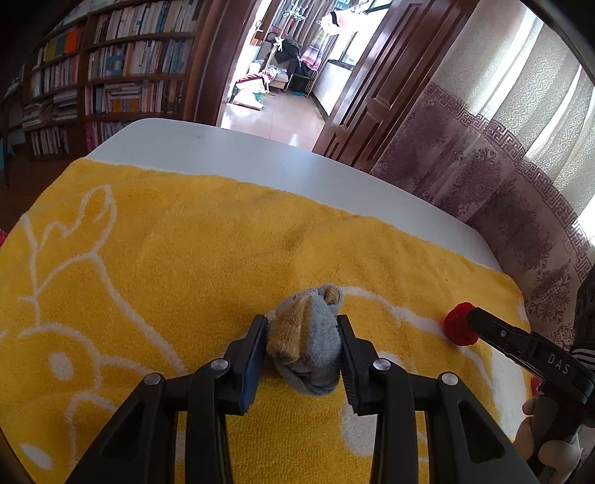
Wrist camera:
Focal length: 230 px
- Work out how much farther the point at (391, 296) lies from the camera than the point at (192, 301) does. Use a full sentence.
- Behind the point at (192, 301), at a greater camera distance, sits the point at (391, 296), by 0.062 meters.
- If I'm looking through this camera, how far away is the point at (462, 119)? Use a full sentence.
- The point at (462, 119) has a depth from the camera of 0.443 meters.
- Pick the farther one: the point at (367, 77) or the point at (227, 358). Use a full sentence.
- Between the point at (367, 77) and the point at (227, 358), the more distant from the lens is the point at (367, 77).
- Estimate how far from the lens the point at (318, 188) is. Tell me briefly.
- The camera depth at the point at (318, 188) is 0.249 meters.
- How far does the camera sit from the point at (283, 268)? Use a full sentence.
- The estimated depth of the point at (283, 268) from the camera is 0.156 meters.
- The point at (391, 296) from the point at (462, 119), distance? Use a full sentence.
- The Euclidean distance from the point at (391, 296) to the point at (462, 119) measures 0.649 meters.
